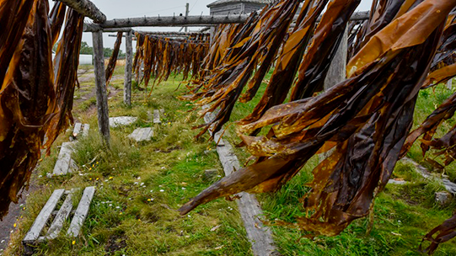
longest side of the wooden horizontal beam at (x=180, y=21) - 12.4 ft
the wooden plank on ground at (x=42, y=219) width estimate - 0.3 ft
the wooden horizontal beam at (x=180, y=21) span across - 0.4 ft
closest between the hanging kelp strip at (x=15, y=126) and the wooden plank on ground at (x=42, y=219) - The hanging kelp strip
